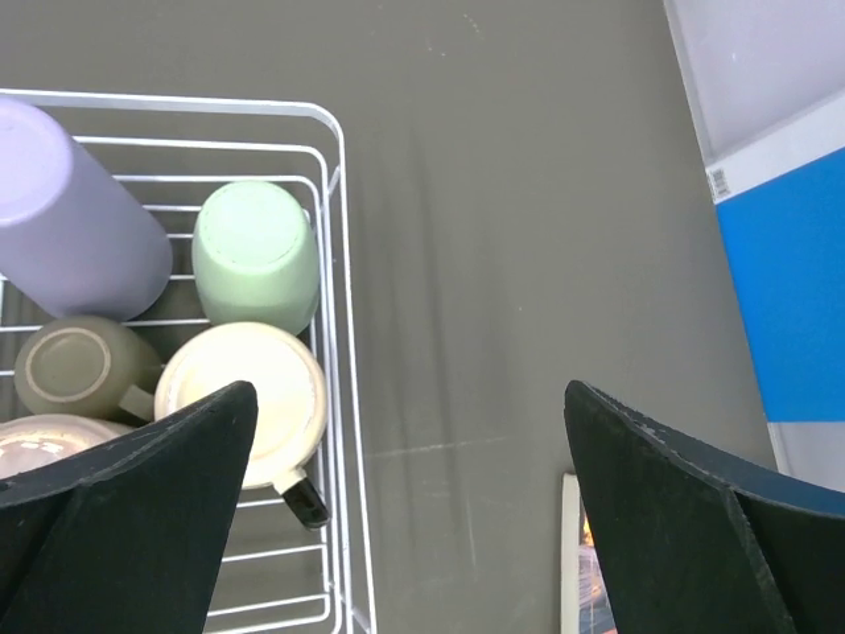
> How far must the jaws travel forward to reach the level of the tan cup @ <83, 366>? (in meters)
Around 0.076 meters forward.
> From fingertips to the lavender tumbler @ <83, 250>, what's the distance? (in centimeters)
roughly 20.8 centimeters
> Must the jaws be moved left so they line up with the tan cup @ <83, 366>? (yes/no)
yes
